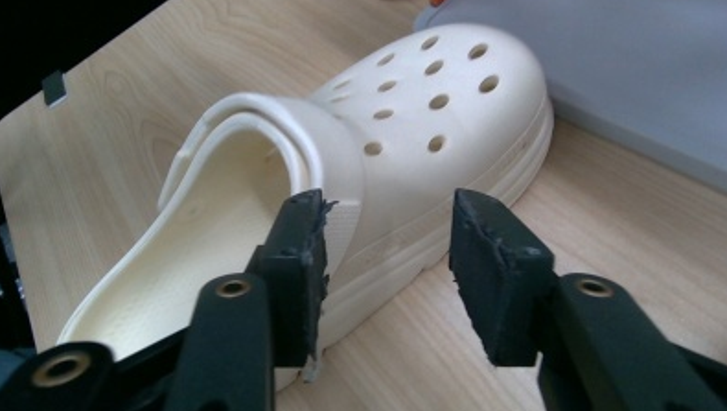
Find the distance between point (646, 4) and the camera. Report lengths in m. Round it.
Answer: Roughly 0.24 m
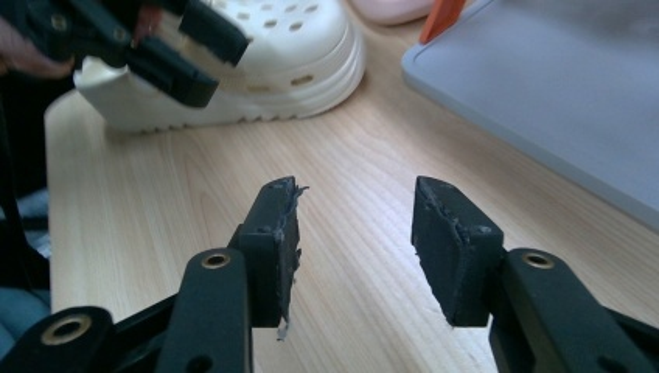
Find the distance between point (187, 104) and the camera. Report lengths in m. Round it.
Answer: Roughly 0.18 m
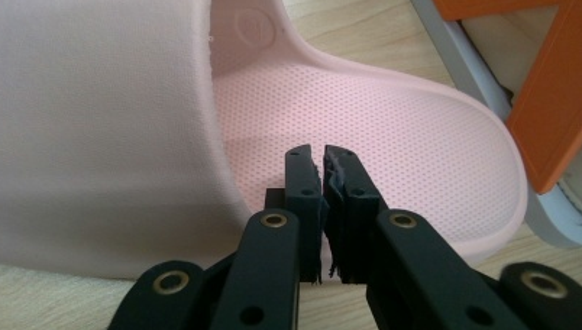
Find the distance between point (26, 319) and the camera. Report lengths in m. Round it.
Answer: Roughly 0.10 m
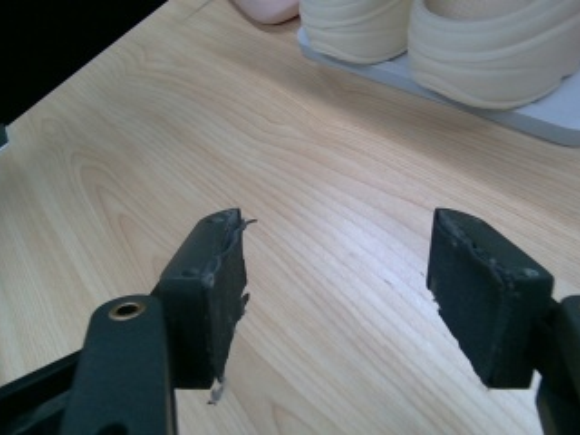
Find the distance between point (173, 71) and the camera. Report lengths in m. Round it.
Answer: Roughly 0.39 m
